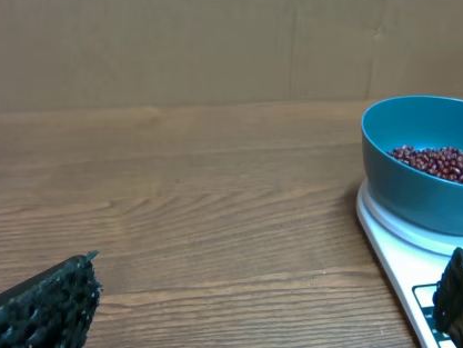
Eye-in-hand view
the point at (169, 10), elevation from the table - 14.7 cm
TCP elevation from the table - 16.6 cm
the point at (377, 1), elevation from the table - 16.2 cm
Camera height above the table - 24.4 cm
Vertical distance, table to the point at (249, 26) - 12.2 cm
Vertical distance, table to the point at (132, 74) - 5.1 cm
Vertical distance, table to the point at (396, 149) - 5.1 cm
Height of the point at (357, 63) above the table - 6.3 cm
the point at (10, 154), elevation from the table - 0.0 cm
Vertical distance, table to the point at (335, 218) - 0.0 cm
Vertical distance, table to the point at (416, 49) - 8.6 cm
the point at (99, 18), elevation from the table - 13.5 cm
